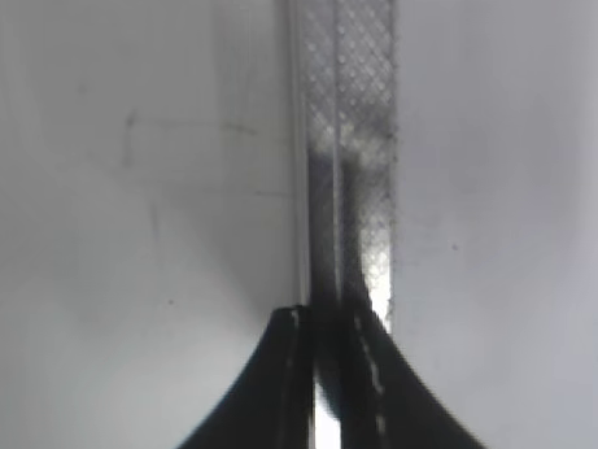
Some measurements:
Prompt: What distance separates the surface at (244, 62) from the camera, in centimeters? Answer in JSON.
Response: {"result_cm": 11.2}

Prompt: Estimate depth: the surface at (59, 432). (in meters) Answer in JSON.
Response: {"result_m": 0.133}

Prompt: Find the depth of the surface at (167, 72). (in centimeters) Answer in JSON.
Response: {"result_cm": 11.1}

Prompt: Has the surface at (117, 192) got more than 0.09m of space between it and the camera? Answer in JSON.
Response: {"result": true}

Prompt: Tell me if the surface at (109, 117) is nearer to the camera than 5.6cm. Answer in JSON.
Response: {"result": false}

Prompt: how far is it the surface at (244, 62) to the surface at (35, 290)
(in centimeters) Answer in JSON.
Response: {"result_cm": 5.8}

